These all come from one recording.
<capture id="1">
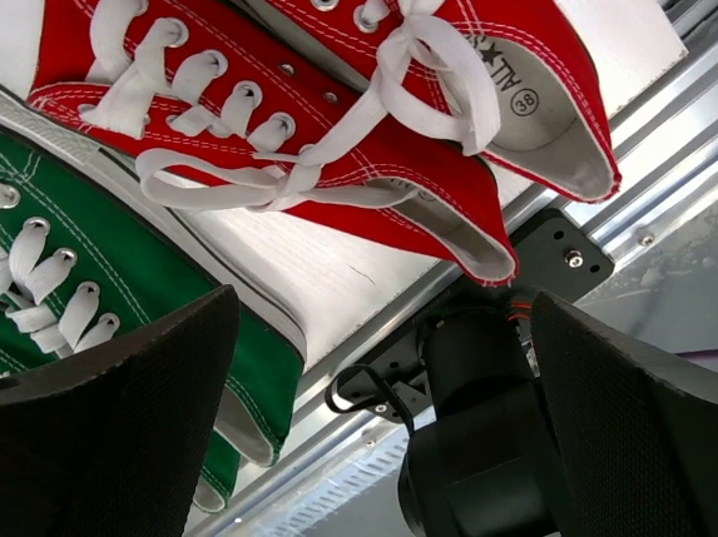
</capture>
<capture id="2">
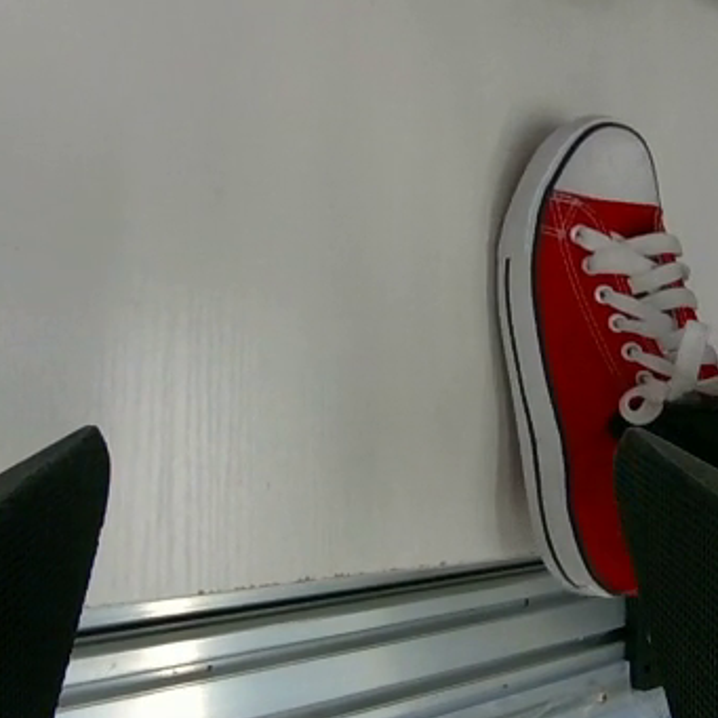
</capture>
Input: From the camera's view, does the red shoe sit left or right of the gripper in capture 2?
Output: right
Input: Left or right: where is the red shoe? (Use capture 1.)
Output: left
